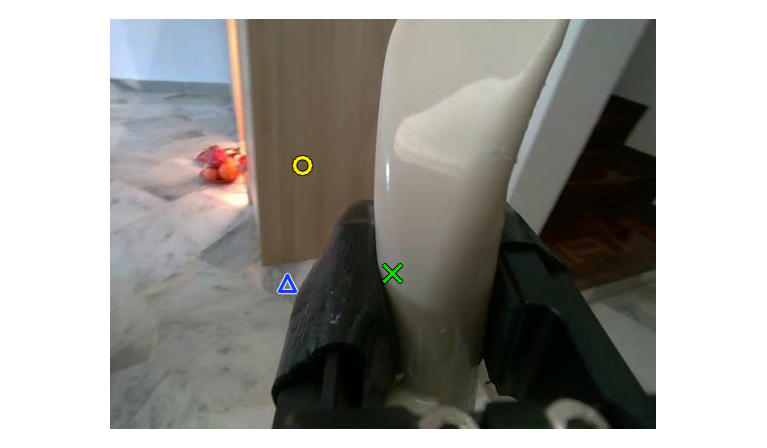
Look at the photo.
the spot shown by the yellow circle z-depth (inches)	37.8
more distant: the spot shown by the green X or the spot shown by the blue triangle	spot shown by the blue triangle
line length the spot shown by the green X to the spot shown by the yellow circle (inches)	37.0
